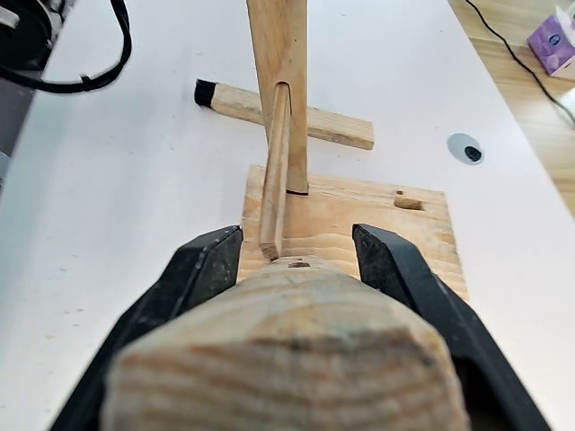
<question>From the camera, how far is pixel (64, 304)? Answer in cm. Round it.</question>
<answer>Approx. 24 centimetres</answer>
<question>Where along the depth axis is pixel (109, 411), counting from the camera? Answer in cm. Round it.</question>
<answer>Approx. 5 centimetres</answer>
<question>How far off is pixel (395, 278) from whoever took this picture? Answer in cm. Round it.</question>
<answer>Approx. 7 centimetres</answer>
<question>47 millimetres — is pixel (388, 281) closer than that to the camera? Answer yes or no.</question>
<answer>No</answer>
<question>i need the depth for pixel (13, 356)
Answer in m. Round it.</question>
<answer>Approx. 0.22 metres</answer>
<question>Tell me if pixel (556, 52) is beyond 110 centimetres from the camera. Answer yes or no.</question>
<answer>No</answer>
